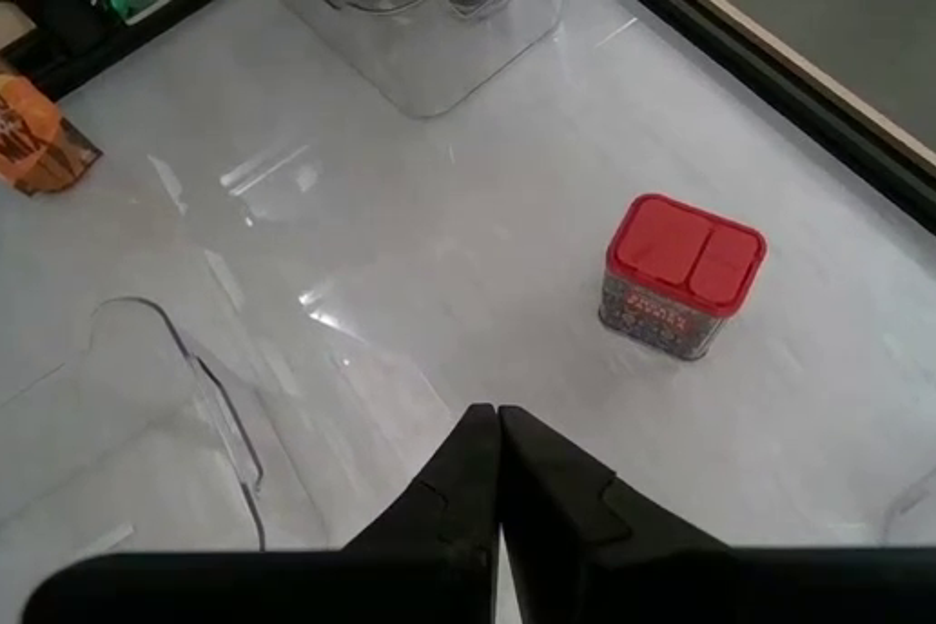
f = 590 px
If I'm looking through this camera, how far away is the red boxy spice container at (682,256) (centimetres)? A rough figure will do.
28cm
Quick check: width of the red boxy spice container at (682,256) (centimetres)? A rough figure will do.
7cm
